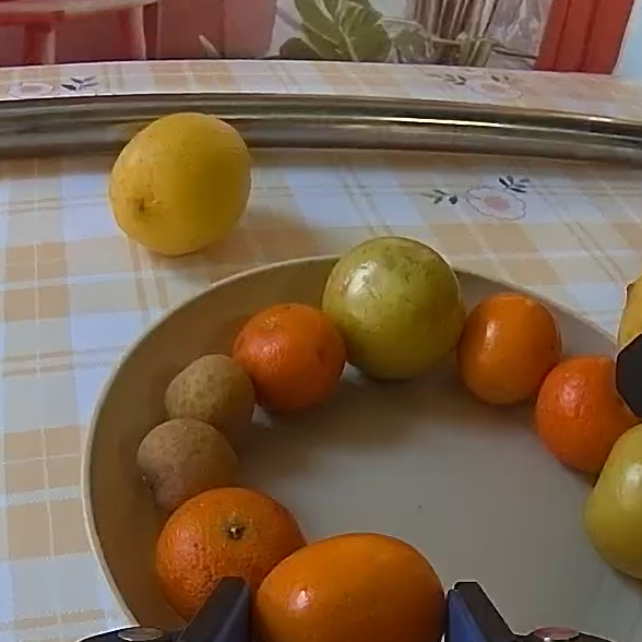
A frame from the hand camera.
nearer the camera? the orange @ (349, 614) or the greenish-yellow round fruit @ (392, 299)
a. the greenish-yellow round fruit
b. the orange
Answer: b
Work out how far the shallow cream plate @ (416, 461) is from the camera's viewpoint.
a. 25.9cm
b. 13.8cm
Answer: a
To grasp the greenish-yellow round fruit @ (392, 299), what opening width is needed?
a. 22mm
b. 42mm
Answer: b
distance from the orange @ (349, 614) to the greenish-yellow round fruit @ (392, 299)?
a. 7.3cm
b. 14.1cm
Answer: b
